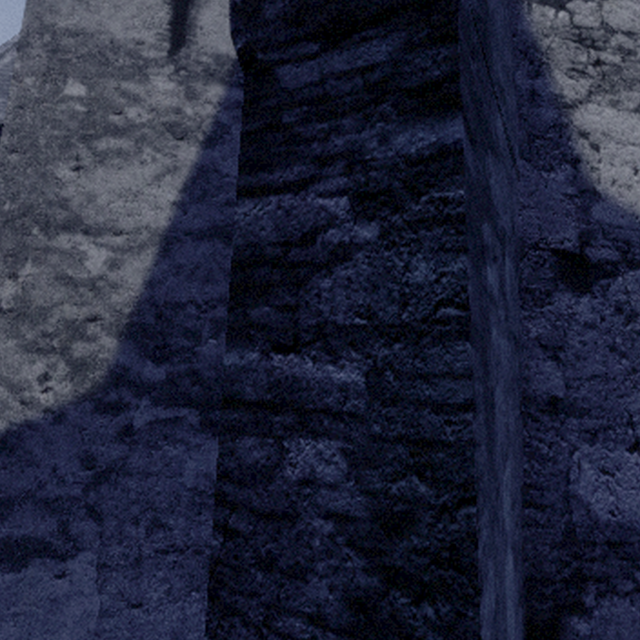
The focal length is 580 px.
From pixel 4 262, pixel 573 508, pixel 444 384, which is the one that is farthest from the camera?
pixel 4 262

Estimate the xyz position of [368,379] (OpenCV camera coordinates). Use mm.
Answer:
(100, 128, 1434)

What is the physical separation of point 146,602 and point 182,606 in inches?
10.2

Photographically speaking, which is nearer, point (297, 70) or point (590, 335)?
point (297, 70)

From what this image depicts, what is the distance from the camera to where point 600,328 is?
281 centimetres

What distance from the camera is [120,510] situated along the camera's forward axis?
14.0ft

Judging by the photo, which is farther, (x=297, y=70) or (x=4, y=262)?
(x=4, y=262)

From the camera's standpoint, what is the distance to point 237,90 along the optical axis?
4940 millimetres

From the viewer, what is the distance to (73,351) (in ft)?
14.0

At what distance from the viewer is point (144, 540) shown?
4301 millimetres

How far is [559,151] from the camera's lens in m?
2.86

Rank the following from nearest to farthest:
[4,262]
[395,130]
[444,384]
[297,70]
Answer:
1. [444,384]
2. [395,130]
3. [297,70]
4. [4,262]

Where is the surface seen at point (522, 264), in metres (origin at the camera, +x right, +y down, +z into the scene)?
(0.86, -0.26, 2.73)

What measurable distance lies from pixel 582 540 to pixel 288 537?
1.65 m

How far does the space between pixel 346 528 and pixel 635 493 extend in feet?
5.96

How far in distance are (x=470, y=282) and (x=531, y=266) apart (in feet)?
4.71

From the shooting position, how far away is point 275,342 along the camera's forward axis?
154 cm

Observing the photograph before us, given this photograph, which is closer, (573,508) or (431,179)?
(431,179)

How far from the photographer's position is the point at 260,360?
155cm

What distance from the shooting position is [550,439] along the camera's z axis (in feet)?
8.74

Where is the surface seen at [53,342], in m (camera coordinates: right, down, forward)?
(-2.03, 0.18, 4.22)

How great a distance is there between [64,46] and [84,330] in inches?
97.8

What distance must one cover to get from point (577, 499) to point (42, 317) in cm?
355
